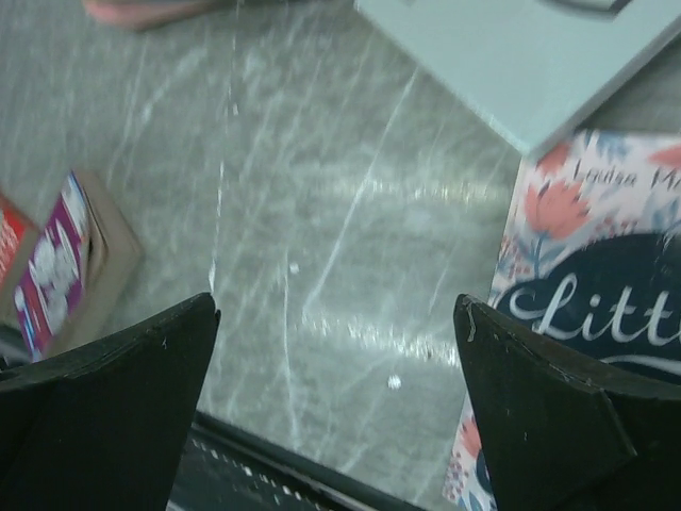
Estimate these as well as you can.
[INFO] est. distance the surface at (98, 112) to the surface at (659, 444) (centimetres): 53.4
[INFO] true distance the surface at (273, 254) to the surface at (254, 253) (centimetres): 2.0
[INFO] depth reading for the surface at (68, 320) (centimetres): 41.0
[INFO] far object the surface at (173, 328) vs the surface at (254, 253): surface at (254, 253)
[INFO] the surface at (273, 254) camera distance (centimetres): 31.7
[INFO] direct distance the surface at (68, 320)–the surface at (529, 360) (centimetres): 45.4
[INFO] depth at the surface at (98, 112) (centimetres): 44.8
